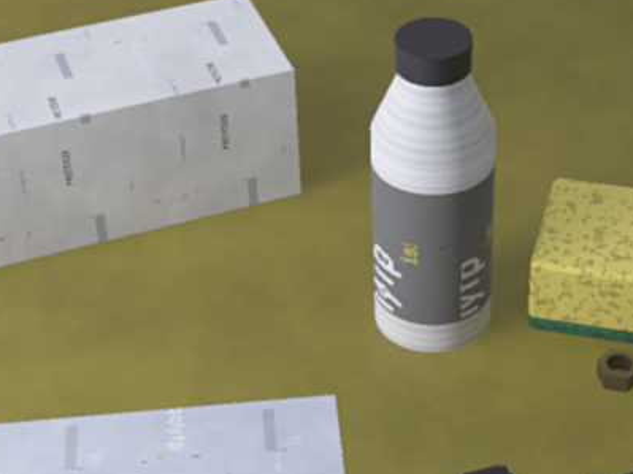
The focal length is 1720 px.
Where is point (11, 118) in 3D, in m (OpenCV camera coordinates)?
(-0.131, -0.051, 0.747)

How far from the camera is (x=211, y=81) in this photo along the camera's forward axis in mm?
763

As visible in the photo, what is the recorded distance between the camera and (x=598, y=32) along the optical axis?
3.004 ft

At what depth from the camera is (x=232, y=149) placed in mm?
785

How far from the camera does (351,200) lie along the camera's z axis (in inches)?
31.85

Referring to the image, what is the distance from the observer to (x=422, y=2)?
94.6 cm

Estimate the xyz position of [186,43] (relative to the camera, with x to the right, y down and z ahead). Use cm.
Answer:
(-6.0, -8.9, 78.8)

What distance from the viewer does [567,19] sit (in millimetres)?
927

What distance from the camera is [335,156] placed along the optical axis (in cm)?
83.7

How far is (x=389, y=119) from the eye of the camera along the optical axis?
670mm

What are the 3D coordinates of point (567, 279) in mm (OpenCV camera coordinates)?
(104, 18, 711)

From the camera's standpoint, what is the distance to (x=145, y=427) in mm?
698
